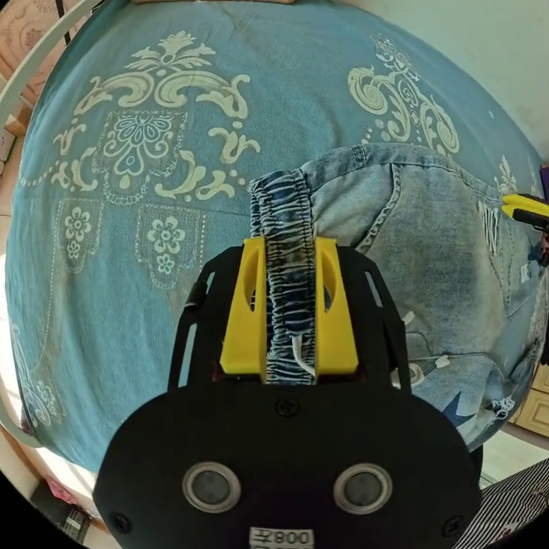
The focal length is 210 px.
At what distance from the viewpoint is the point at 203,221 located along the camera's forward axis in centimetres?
22.0

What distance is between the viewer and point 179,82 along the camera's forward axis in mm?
197

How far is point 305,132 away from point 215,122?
11.7 cm

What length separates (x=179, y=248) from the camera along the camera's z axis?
0.713 ft

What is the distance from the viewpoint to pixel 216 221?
222 mm

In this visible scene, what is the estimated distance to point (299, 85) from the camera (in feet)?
0.73

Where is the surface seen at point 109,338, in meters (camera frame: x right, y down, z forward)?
(-0.199, 0.082, 0.206)

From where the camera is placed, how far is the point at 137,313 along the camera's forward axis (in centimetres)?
21.2

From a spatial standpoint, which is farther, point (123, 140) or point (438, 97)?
point (438, 97)

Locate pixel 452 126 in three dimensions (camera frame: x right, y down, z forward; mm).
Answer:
(380, -305, 271)

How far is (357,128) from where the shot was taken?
0.789ft

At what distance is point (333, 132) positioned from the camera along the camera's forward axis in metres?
0.23

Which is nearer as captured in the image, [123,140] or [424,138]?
[123,140]

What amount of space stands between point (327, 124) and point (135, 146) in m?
0.26

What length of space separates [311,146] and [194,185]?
15.2cm

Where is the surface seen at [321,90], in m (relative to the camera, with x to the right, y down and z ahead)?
(0.065, -0.267, 0.228)

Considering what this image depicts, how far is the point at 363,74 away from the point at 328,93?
0.10 m

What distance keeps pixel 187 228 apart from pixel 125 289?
0.334 ft

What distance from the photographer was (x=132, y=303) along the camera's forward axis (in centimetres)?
21.1

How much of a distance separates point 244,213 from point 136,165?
0.15 meters
